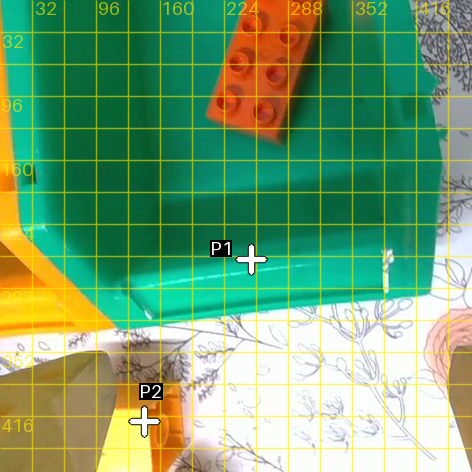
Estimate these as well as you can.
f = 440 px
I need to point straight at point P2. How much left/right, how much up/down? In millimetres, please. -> Roughly 53 mm to the left and 79 mm down.
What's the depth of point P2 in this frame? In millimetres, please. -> It's roughly 171 mm from the lens.
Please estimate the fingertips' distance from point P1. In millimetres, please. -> About 61 mm from point P1.
